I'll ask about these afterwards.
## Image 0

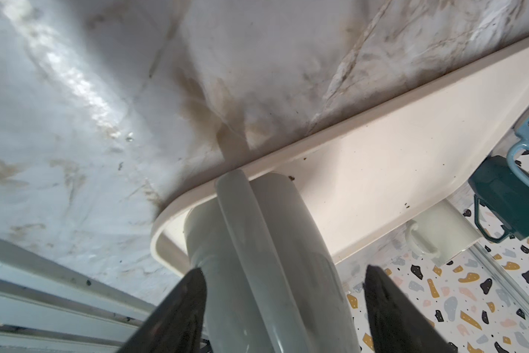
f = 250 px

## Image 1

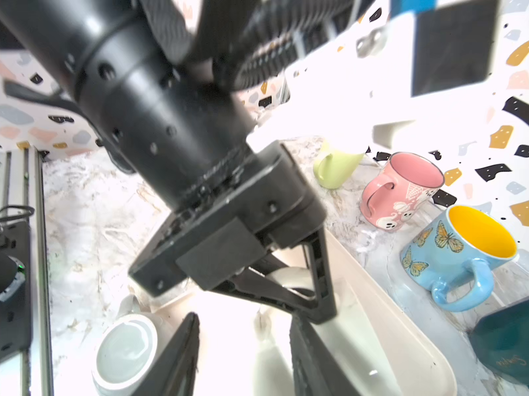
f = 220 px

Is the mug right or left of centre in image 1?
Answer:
right
